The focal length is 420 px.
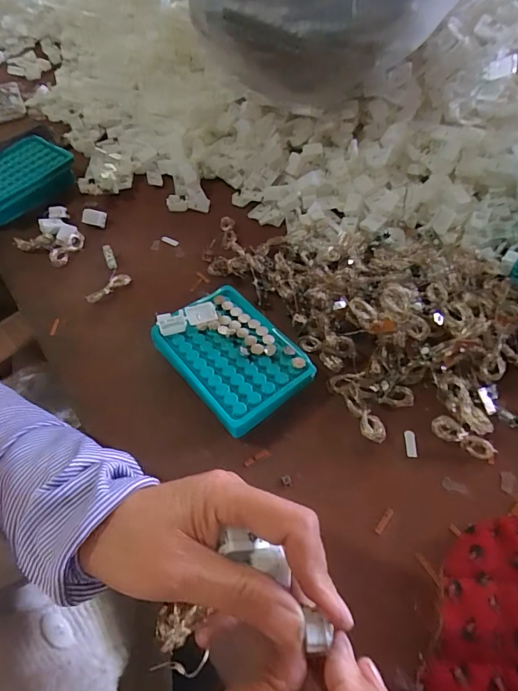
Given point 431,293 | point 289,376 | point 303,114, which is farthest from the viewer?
point 303,114

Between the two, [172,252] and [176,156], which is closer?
[172,252]

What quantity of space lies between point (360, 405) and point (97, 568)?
0.25 meters

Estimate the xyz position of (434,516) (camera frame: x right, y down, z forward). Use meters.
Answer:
(0.134, 0.133, 0.332)

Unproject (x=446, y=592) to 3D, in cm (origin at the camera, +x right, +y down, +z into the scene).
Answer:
(12.6, 16.9, 29.3)

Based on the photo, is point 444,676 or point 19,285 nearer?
point 444,676

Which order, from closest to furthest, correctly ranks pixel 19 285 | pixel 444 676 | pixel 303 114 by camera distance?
pixel 444 676
pixel 19 285
pixel 303 114

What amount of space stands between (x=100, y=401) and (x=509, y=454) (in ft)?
1.21

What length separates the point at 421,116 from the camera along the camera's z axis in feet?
1.80

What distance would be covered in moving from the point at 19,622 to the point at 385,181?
56.9 cm

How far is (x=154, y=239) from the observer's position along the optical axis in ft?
1.71

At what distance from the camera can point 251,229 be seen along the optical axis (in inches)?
21.09

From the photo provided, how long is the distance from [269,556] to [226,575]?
0.084ft

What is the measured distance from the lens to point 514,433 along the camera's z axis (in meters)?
0.37

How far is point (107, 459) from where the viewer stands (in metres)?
0.25

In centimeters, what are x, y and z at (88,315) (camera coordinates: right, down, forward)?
(-18.9, -3.3, 44.4)

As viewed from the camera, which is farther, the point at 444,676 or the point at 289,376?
the point at 289,376

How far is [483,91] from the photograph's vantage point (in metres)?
0.52

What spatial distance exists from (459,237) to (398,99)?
192mm

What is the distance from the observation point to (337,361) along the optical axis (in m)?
0.41

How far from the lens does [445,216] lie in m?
0.50

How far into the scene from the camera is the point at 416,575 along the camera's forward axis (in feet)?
1.00

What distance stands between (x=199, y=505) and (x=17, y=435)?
0.14 m
